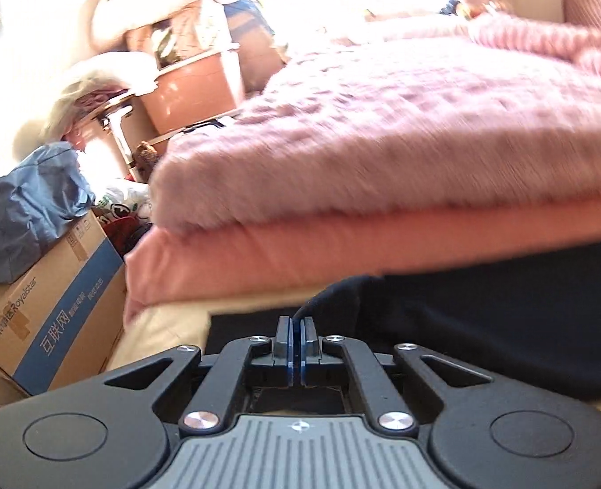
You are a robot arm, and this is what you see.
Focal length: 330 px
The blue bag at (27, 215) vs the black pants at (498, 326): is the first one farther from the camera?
Yes

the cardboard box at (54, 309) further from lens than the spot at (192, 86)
No

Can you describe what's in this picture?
A robot gripper is at a piece of dark cloth beside a bed covered with a fluffy blanket, with boxes and bags piled up on the left.

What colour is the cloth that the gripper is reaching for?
The cloth is black.

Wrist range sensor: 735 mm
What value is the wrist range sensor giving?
The wrist range sensor reads 735 mm.

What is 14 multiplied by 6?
It's 84.

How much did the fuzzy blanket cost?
I can't tell its price from a photo.

